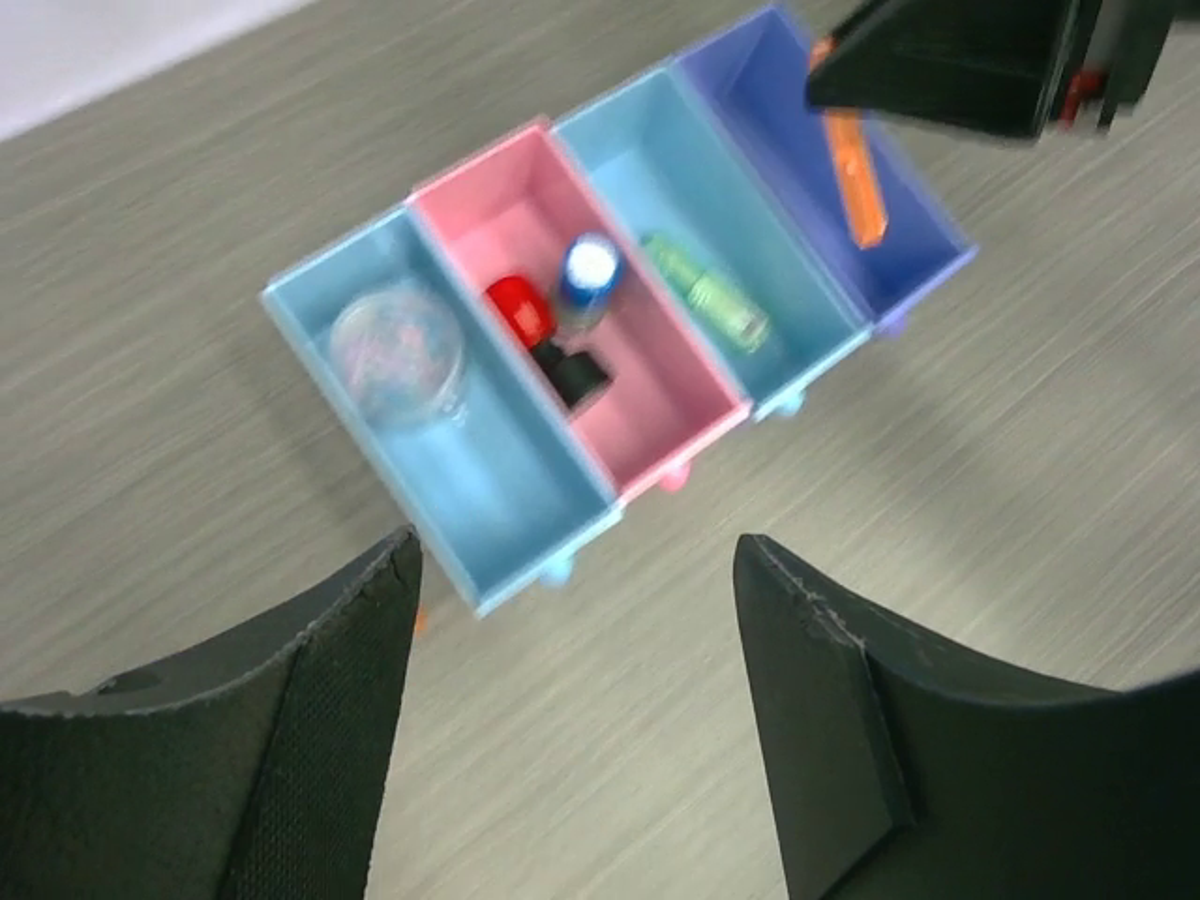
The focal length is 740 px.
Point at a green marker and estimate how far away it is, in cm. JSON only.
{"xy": [705, 291], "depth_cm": 40.7}
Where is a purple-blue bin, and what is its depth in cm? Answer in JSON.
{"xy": [747, 70], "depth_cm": 41.3}
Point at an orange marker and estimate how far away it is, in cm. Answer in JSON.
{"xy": [848, 145], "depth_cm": 27.6}
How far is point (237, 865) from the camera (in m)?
0.070
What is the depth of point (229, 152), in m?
0.387
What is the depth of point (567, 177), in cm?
33.9
